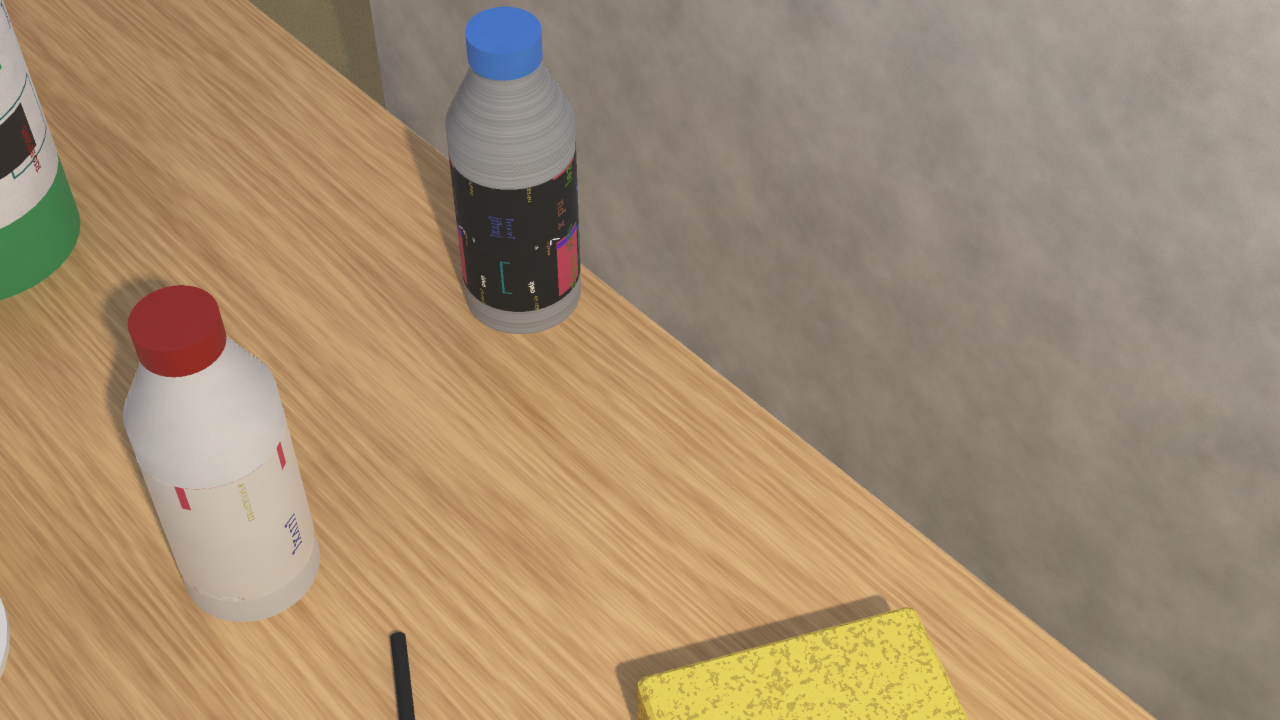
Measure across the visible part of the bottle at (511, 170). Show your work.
Actual span ≈ 5.2 cm
Endpoints: (451, 173), (576, 167)
Apparent span = √((576 − 451)² + (173 − 167)²) = 125 px
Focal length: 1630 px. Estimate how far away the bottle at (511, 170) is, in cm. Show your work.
Depth = focal length × actual span / apparent span = 1630 × 5.2 / 125 = 67.8 cm
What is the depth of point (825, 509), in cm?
67.2
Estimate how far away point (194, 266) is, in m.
0.76
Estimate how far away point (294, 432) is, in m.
0.70
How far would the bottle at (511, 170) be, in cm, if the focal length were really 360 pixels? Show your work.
Depth = focal length × actual span / apparent span = 360 × 5.2 / 125 = 15.0 cm
